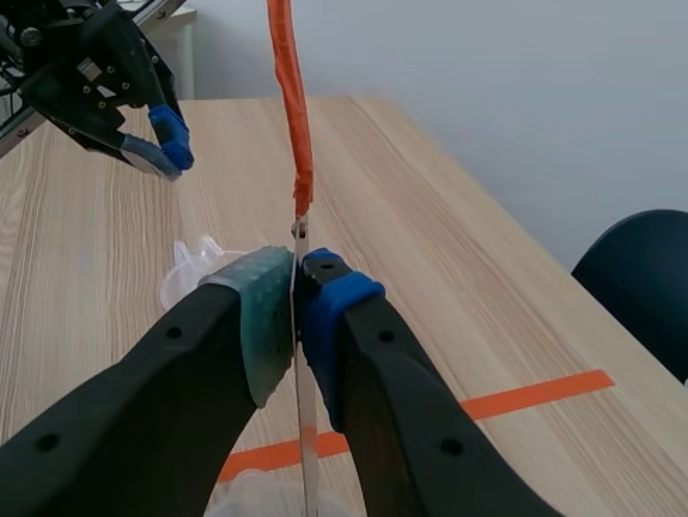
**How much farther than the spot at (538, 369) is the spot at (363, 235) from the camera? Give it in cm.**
Around 14.6 centimeters deeper.

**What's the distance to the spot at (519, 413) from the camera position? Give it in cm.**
The spot at (519, 413) sits about 45.0 centimeters away.

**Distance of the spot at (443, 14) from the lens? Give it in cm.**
Approximately 103.4 centimeters.

